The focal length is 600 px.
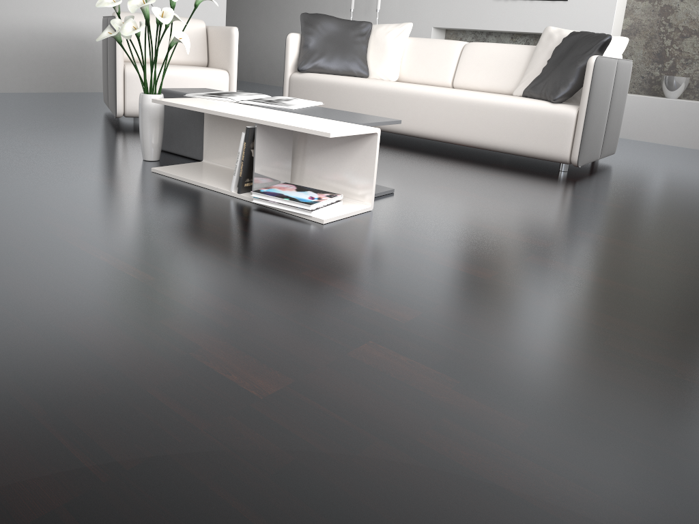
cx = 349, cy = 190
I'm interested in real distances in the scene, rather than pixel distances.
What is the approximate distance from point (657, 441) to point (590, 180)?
2.43 metres

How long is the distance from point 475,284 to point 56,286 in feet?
3.44

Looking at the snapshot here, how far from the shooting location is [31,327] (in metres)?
1.20

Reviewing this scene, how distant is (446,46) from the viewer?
14.4ft

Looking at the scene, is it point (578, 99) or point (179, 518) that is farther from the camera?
point (578, 99)

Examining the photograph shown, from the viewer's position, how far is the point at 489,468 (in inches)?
35.6

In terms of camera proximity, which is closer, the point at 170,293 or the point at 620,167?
the point at 170,293

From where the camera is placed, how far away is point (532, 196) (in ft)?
9.05

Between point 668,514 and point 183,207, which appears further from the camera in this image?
point 183,207

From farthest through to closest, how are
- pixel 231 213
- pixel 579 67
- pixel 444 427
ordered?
pixel 579 67
pixel 231 213
pixel 444 427

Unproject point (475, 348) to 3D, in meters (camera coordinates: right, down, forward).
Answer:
(0.27, 0.34, 1.27)

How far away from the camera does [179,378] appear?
1069 mm

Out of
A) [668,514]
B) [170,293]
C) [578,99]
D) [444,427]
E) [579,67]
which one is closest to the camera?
[668,514]

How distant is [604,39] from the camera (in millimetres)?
3268

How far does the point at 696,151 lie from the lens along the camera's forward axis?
4874 mm

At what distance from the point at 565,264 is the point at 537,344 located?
61cm

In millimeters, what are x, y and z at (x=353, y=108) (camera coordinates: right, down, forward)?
(26, -562, 4165)

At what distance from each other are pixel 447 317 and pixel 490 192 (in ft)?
4.77

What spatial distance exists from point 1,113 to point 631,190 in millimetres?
3764

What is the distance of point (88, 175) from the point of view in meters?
2.44

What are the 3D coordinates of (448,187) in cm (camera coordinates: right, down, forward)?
(46, -1, 278)

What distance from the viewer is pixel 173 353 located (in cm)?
115

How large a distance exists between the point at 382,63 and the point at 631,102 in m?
2.37
